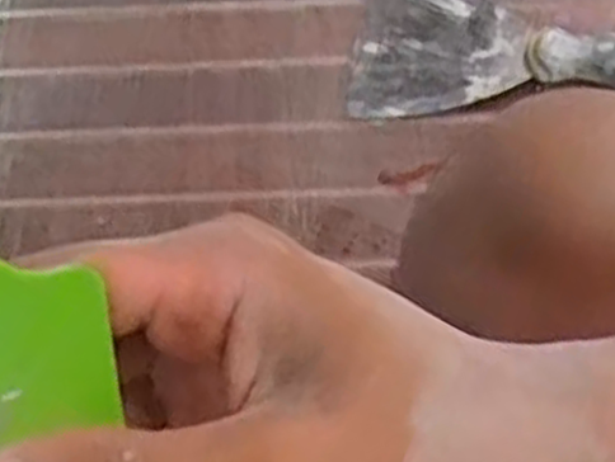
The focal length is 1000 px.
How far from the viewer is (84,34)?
555mm

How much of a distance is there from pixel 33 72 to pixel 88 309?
0.385 metres

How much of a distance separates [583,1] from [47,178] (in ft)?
0.993

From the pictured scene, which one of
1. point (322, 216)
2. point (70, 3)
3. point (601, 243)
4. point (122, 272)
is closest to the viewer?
point (122, 272)

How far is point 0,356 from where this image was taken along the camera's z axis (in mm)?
179

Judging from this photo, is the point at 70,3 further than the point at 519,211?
Yes

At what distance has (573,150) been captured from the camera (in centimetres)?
28.7

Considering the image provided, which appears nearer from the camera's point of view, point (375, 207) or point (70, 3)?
point (375, 207)

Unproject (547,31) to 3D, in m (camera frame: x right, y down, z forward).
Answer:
(0.124, -0.104, 0.507)

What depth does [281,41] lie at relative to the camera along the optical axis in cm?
54.6

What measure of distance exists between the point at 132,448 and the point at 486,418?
6.8cm

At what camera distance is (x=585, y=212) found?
286 mm

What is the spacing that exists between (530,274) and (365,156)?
0.225m

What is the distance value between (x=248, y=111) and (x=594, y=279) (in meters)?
0.276

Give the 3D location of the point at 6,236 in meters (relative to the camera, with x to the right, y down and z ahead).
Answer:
(-0.150, 0.003, 0.508)

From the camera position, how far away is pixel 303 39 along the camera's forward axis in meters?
0.543

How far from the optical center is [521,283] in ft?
0.972

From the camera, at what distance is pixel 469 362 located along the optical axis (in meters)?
0.206

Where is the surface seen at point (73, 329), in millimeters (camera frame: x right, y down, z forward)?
(-44, 18, 189)

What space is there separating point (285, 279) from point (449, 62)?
34.5 cm

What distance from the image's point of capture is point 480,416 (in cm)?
19.6

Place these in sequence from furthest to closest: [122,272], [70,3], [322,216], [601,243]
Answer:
1. [70,3]
2. [322,216]
3. [601,243]
4. [122,272]

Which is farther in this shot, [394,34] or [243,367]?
[394,34]
